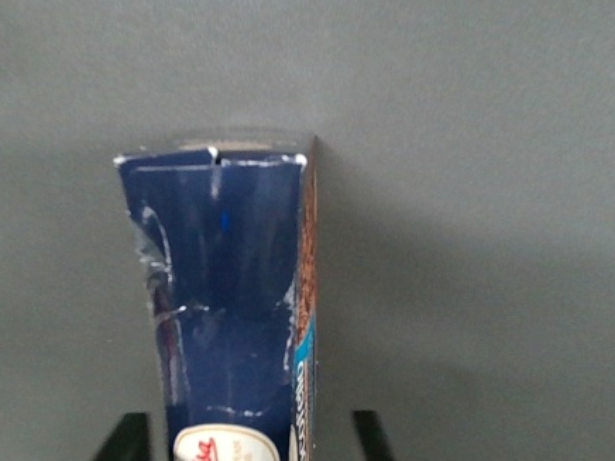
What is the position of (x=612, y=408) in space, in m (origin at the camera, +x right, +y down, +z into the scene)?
(0.106, 0.062, 0.191)

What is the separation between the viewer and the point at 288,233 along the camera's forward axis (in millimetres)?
110

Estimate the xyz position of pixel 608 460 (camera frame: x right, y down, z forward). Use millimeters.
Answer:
(110, 84, 200)

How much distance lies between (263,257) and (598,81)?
108mm

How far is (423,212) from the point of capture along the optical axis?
167 millimetres

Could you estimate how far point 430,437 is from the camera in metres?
0.199

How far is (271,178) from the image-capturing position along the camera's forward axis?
0.347 feet

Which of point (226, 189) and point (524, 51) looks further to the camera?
point (524, 51)

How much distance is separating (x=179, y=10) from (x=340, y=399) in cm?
13.8

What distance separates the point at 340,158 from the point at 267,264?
61 millimetres

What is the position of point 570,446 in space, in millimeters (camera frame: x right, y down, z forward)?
(95, 78, 198)

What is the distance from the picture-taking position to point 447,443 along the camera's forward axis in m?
0.199

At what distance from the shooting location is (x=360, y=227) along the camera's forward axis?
0.170 metres

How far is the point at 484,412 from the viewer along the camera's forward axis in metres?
0.194

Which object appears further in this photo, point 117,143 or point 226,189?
point 117,143

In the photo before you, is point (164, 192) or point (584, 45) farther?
point (584, 45)

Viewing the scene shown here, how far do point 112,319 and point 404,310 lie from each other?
0.101m

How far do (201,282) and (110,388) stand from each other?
11.7 centimetres

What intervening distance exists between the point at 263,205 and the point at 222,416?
47 millimetres

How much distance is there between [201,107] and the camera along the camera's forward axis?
0.521 feet

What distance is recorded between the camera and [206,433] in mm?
116
